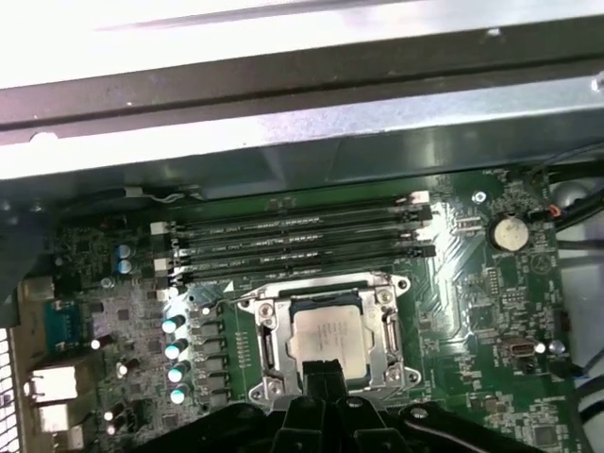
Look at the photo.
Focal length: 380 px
How far into the scene is the point at (33, 431), counting from the camera? Use a full sentence.
From the look of it, the point at (33, 431) is 7.7 inches from the camera.
How far into the scene is the cpu at (329, 343), counting from the camera? Use a full sentence.
From the look of it, the cpu at (329, 343) is 8.5 inches from the camera.
How far into the scene is the point at (221, 85), counting from the camera? Use a full sentence.
From the look of it, the point at (221, 85) is 2.9 inches from the camera.
How far into the scene is the point at (527, 189), counting from the camera? Use a full sentence.
From the look of it, the point at (527, 189) is 8.8 inches from the camera.
How far into the scene is the point at (570, 387), counting from the camera? Use a full sentence.
From the look of it, the point at (570, 387) is 8.7 inches from the camera.
